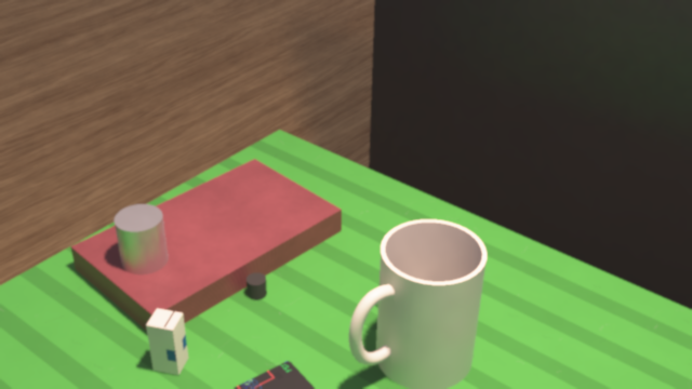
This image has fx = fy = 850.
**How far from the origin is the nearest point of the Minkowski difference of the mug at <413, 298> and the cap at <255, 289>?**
11.5 centimeters

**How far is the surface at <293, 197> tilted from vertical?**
90 deg

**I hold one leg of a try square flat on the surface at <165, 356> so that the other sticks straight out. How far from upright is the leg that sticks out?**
90 deg

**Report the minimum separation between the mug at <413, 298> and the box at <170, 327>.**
13.5 centimeters

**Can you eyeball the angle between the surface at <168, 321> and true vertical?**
89 deg

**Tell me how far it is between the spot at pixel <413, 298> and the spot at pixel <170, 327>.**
19.0 centimeters

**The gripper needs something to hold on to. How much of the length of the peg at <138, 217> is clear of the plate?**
4.7 centimeters

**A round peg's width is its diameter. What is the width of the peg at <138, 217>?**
4.1 centimeters

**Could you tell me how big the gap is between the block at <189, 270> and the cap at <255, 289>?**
0.5 centimeters

